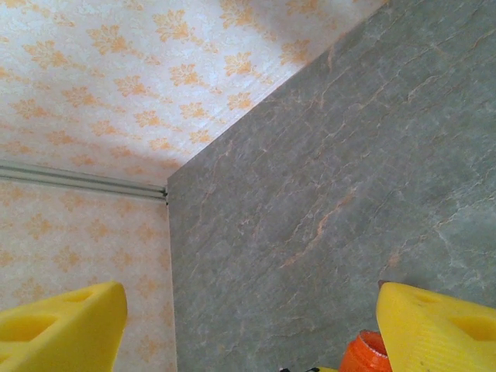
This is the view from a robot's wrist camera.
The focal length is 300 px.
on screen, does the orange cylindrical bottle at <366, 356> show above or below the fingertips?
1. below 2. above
1. below
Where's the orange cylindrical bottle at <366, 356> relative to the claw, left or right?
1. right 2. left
1. right
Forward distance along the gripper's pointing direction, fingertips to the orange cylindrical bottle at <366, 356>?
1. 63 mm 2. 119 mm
2. 119 mm
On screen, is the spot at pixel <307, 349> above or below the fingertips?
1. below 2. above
1. below
